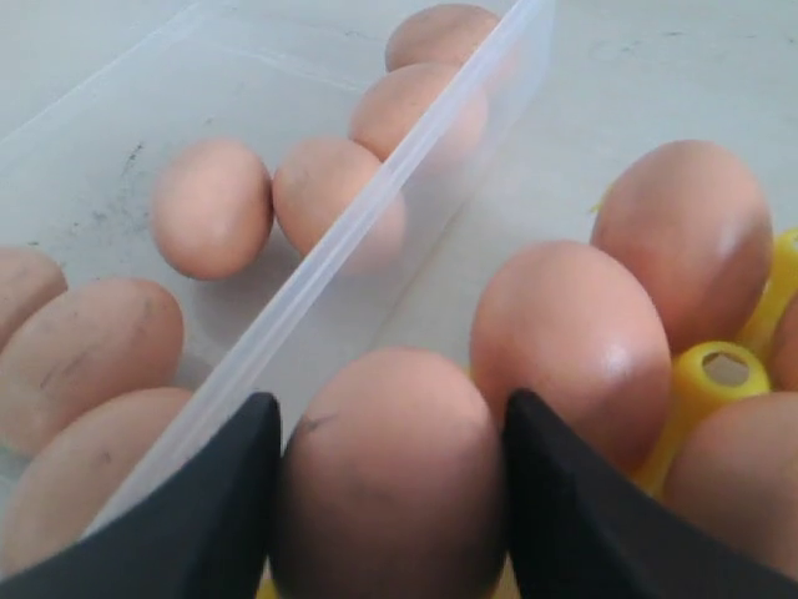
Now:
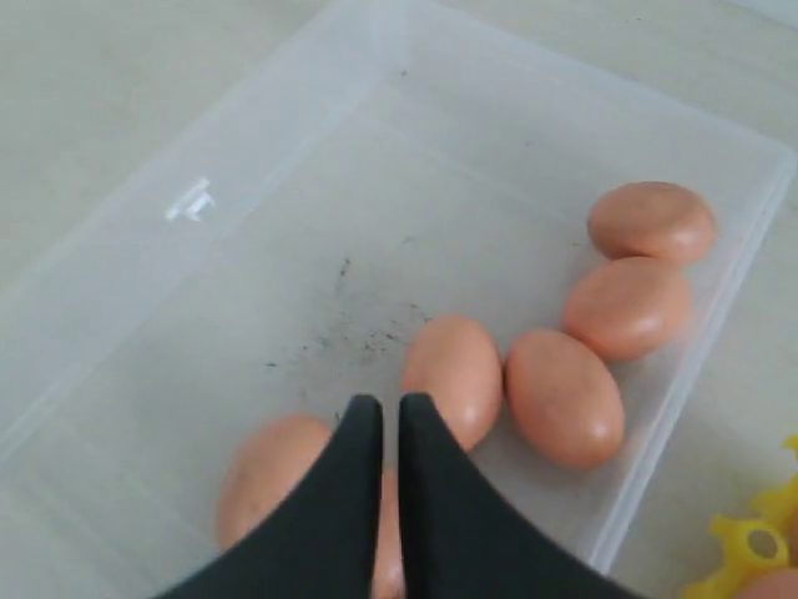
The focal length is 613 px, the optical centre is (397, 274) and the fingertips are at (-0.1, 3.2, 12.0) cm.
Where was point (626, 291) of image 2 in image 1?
[398, 83]
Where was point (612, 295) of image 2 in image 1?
[383, 89]
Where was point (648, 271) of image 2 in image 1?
[425, 66]
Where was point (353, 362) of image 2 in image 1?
[128, 229]
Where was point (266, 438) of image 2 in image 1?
out of view
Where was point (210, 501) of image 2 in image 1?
out of view
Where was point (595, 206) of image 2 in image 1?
[391, 36]
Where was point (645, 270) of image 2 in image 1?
[421, 66]
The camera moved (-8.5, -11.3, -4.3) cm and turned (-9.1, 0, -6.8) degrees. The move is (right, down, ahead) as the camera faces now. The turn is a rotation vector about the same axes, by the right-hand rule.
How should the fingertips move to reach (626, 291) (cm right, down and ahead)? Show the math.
In image 1: (398, 83)
Lens distortion: small
Without the rotation = (398, 83) rotated by (9.1, 0, 6.8) degrees = (428, -29)
Parallax in y = -29 - 291 = -320 px
Pixels from centre = -29 - 274 = -303 px
Depth = (focal length * move down - pixels from centre * move ahead) / parallax = (613 * (-11.3) - (-303) * (-4.3)) / (-320) = (-6926.9 - 1302.9) / (-320) = -8229.8 / (-320) = 25.7 cm
Right of the camera = (x - centre x) * depth / focal length = (626 - 397) * 25.7 / 613 = 9.6 cm
Down from the camera = (y - centre y) * depth / focal length = (291 - 274) * 25.7 / 613 = 0.7 cm
Offset = (right, down, depth) - fingertips = (9.6, 0.7, 25.7) - (-0.1, 3.2, 12.0) = (9.7, -2.5, 13.7) cm
Would closing now pinch that exact spot? no
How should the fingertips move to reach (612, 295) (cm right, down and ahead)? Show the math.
In image 1: (383, 89)
Lens distortion: small
Without the rotation = (383, 89) rotated by (9.1, 0, 6.8) degrees = (412, -24)
Parallax in y = -24 - 295 = -319 px
Pixels from centre = -24 - 274 = -298 px
Depth = (focal length * move down - pixels from centre * move ahead) / parallax = (613 * (-11.3) - (-298) * (-4.3)) / (-319) = (-6926.9 - 1281.4) / (-319) = -8208.3 / (-319) = 25.7 cm
Right of the camera = (x - centre x) * depth / focal length = (612 - 397) * 25.7 / 613 = 9.0 cm
Down from the camera = (y - centre y) * depth / focal length = (295 - 274) * 25.7 / 613 = 0.9 cm
Offset = (right, down, depth) - fingertips = (9.0, 0.9, 25.7) - (-0.1, 3.2, 12.0) = (9.1, -2.3, 13.7) cm
Would closing now pinch that exact spot? no
